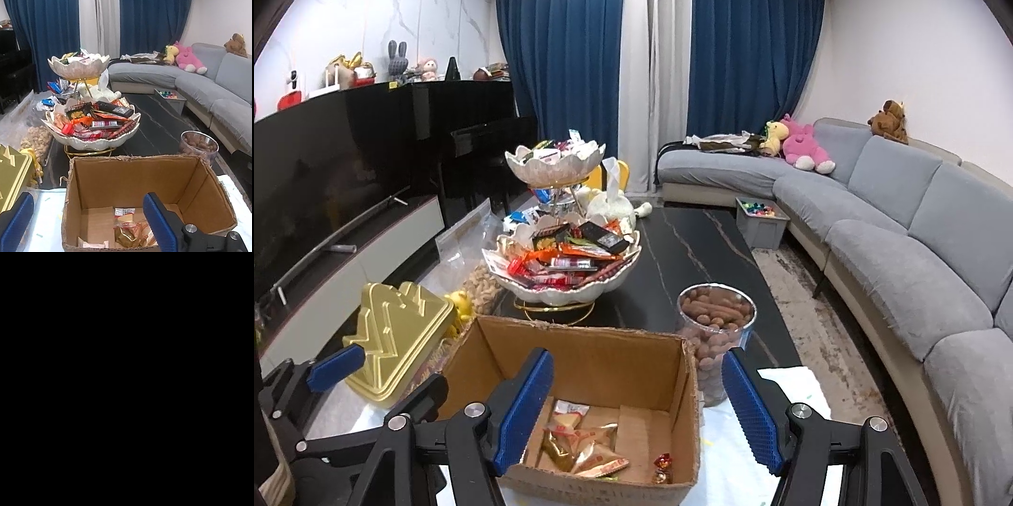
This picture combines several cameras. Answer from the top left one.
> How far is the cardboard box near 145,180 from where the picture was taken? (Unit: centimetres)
29.0 centimetres
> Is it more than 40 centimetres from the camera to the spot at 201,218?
nope
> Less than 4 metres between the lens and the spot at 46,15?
yep
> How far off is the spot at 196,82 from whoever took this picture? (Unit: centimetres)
153.7 centimetres
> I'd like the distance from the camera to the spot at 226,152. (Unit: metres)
1.198 metres
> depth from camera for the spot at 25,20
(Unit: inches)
70.6 inches
